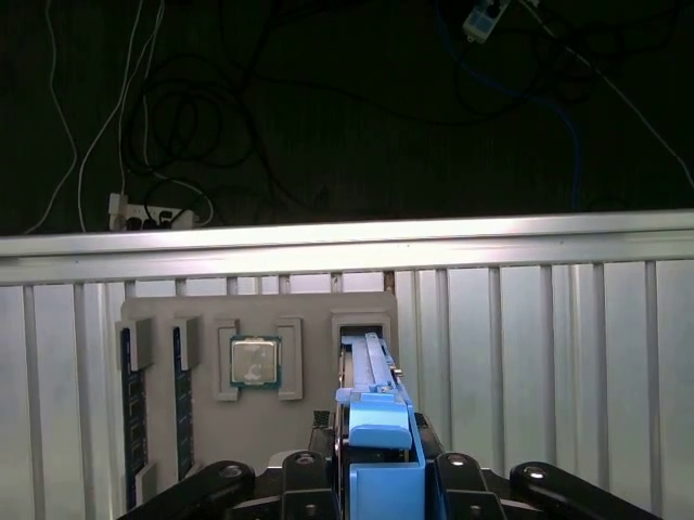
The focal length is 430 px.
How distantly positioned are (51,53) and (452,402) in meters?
1.42

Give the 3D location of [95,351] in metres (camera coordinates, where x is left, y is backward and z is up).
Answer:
(0.194, -0.329, -0.066)

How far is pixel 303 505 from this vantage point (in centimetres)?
8.9

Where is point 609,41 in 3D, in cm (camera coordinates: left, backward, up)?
(-71.2, -114.8, 60.8)

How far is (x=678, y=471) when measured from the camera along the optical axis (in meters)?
0.33

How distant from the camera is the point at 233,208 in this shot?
1161 millimetres

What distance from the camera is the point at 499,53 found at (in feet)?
3.77

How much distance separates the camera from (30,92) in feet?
3.87

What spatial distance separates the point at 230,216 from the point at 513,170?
77.7 cm

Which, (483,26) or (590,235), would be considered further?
(483,26)

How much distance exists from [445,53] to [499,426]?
1.09 metres

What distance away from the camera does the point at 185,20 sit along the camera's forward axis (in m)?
1.16

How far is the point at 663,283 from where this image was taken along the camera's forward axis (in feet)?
1.07

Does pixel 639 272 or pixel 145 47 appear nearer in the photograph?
pixel 639 272

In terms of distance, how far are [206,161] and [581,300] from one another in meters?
1.05

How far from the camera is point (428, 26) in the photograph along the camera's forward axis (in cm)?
114.7

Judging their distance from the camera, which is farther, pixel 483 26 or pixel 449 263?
pixel 483 26

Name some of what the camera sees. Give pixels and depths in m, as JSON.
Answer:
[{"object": "disk", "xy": [374, 417], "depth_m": 0.127}]
